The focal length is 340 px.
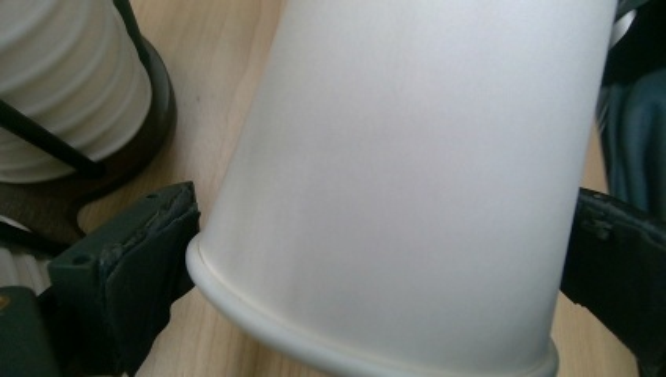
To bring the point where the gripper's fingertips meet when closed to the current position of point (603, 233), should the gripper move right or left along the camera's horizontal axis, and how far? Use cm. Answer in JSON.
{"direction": "right", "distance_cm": 4.0}

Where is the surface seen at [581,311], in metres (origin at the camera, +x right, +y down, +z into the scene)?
(0.137, 0.068, 0.186)

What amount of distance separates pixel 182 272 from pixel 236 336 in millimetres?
90

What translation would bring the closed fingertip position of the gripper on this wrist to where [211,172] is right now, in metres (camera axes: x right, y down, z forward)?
(-0.072, -0.011, 0.062)

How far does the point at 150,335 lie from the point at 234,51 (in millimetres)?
173

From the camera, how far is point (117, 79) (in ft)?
0.445

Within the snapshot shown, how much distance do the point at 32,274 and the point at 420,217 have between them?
0.140 m

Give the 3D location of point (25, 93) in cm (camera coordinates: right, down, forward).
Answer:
(-9.5, -2.9, 10.5)

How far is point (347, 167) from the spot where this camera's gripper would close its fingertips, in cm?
6.3

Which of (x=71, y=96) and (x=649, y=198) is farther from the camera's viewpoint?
(x=649, y=198)

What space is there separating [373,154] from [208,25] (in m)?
0.196

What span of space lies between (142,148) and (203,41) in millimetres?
77

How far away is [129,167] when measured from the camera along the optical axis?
158mm

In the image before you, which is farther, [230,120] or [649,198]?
[649,198]

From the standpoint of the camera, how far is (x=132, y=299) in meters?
0.060

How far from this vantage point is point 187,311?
5.96 inches

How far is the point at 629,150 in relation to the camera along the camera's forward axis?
0.222m

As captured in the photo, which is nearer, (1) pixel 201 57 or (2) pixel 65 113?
(2) pixel 65 113

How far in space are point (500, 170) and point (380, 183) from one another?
18 millimetres

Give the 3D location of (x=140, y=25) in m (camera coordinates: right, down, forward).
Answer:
(-0.111, -0.094, 0.194)

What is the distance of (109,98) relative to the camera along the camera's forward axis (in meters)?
0.135

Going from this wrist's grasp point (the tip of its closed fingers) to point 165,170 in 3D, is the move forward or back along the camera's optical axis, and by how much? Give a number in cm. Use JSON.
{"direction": "forward", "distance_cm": 5.9}

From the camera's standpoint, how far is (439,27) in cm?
4.9

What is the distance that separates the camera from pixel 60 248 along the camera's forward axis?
0.135 m

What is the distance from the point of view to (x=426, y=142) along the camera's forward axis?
0.048 metres

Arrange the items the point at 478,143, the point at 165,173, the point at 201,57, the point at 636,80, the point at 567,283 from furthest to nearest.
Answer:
1. the point at 636,80
2. the point at 201,57
3. the point at 165,173
4. the point at 567,283
5. the point at 478,143

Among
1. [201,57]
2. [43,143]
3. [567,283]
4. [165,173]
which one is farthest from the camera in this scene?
[201,57]
